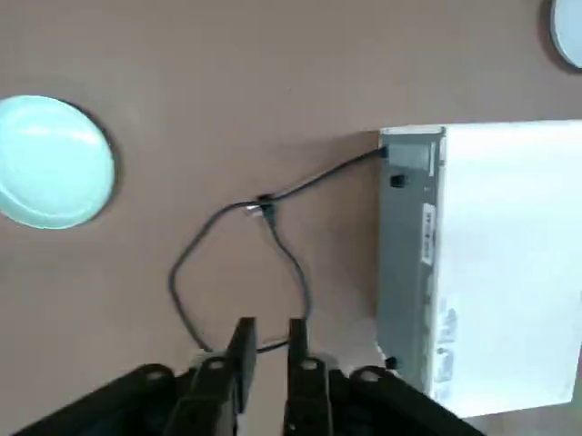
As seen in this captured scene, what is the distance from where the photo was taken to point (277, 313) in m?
0.603

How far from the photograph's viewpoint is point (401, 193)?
465 millimetres

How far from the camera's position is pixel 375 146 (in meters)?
0.555

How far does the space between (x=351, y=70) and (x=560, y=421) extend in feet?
2.701

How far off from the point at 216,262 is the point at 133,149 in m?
0.213

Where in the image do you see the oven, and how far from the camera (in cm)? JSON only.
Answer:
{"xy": [501, 263], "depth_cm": 39.1}

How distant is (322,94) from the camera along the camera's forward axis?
52.7cm

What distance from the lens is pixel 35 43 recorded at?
47.0 cm

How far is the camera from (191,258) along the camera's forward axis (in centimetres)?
56.3

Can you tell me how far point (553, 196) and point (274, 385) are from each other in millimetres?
519

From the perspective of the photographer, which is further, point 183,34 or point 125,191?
point 125,191

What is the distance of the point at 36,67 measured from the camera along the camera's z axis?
0.476 metres

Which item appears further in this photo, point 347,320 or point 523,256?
point 347,320

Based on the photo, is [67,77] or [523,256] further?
[67,77]

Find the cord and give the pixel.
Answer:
(273, 227)

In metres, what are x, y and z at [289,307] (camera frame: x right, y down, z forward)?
(-0.005, 0.144, 0.603)

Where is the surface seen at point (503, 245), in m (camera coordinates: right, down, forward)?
(0.232, 0.025, 0.385)

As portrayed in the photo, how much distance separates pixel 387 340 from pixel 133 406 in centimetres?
51.7

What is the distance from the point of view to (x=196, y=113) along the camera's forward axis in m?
0.513
